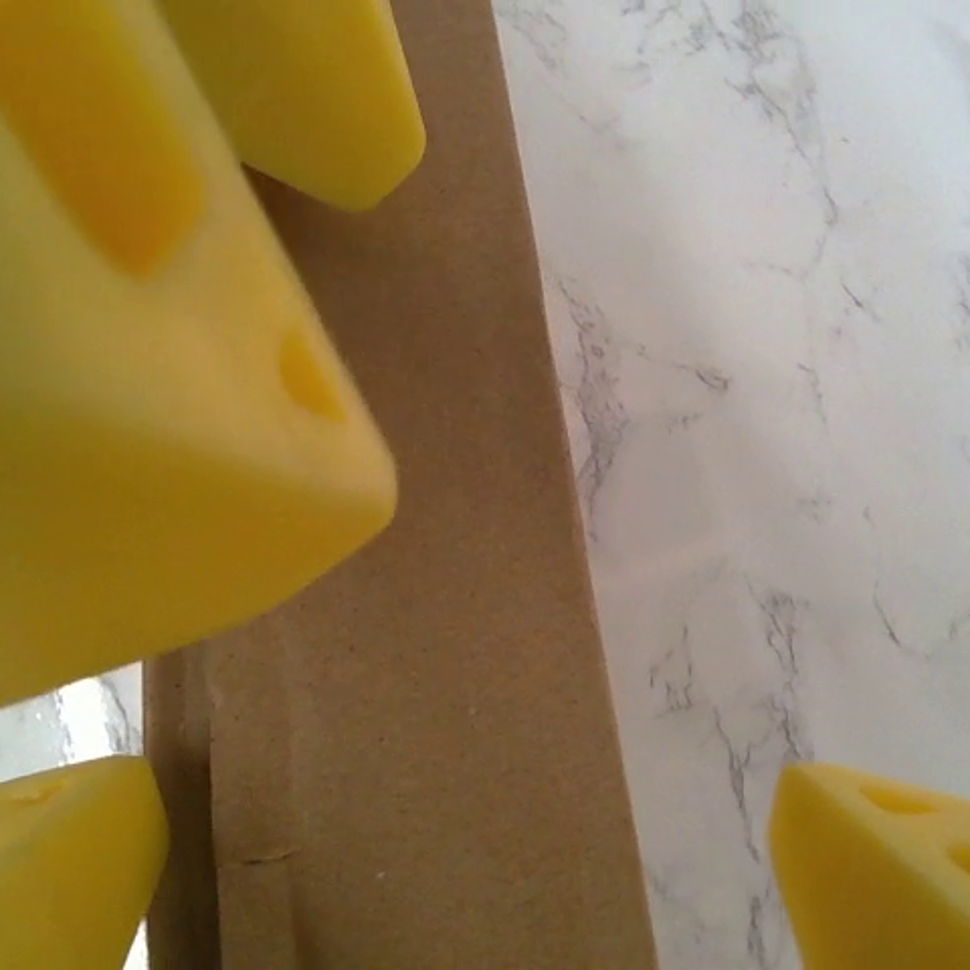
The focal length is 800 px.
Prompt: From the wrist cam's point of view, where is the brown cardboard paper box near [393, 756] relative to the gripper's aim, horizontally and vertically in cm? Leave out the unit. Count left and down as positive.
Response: [+0.8, -0.4]

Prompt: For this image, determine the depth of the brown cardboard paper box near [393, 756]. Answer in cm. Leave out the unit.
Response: 9.4

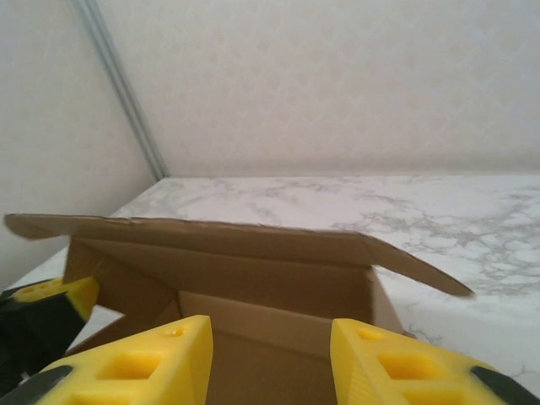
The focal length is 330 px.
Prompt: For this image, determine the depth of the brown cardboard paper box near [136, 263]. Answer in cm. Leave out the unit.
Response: 30.8

